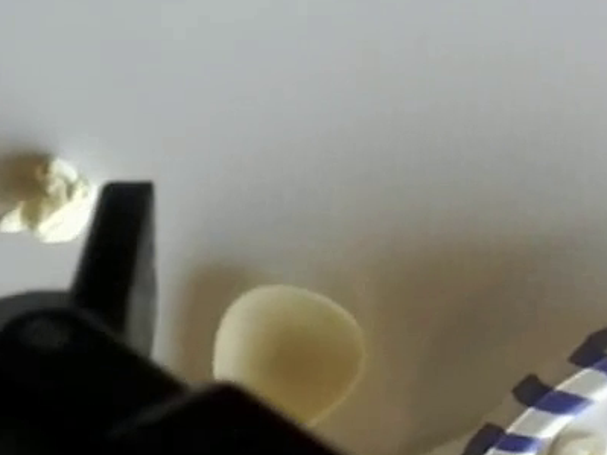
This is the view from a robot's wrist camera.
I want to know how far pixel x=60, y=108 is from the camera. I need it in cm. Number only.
27.1
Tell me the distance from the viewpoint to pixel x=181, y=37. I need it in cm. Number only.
26.0
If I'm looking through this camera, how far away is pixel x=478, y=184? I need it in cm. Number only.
26.9
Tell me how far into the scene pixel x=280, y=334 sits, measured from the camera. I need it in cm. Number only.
28.2
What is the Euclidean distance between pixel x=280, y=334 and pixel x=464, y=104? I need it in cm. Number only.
7.3
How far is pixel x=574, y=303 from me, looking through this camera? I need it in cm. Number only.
28.0
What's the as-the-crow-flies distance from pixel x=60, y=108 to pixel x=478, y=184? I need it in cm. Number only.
10.3
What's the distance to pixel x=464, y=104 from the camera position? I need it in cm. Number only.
26.0
